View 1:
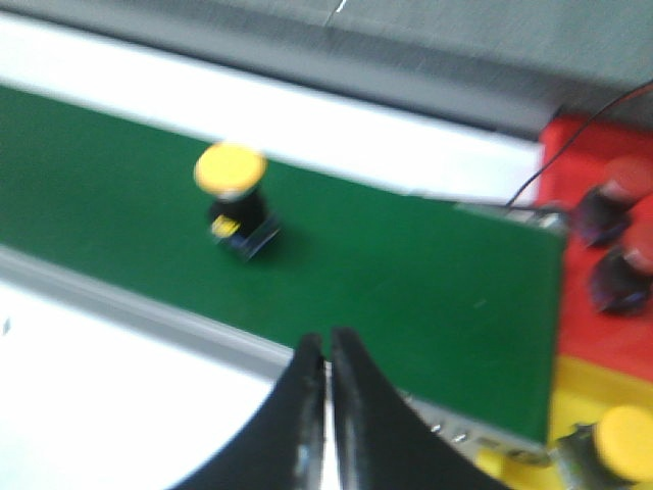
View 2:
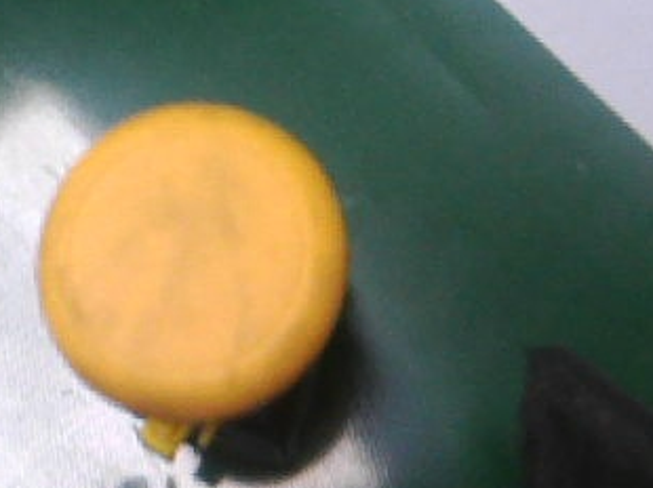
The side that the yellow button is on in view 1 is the left.
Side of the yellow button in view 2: left.
